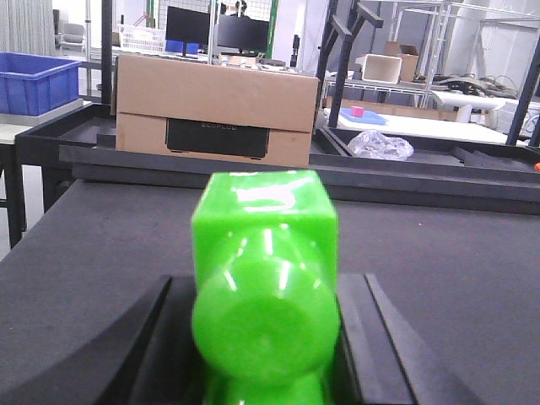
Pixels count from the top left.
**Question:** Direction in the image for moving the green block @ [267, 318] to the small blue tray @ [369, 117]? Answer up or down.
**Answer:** Up

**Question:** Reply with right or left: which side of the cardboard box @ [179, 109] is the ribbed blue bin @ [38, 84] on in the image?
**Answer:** Left

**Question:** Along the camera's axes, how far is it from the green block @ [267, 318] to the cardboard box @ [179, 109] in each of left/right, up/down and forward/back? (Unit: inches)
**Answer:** 7.2 inches to the left, 7.6 inches up, 33.9 inches forward

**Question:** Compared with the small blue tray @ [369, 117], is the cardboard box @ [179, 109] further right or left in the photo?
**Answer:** Left

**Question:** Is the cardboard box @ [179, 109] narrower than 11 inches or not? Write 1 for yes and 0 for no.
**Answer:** 1

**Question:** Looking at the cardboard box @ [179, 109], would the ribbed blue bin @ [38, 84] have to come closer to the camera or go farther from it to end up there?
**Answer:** Closer

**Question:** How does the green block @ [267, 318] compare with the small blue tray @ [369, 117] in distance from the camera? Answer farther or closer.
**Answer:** Closer

